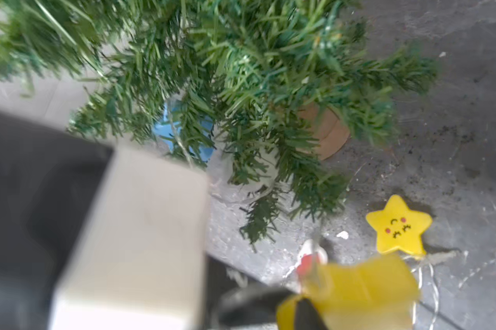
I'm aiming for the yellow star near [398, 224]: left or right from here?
Right, I think.
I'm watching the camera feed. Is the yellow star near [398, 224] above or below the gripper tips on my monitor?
The yellow star near [398, 224] appears above the gripper tips in the photo.
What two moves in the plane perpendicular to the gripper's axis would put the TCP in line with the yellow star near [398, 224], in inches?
Go 6 inches right and 3 inches down.
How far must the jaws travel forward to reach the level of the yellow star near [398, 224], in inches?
6 inches.
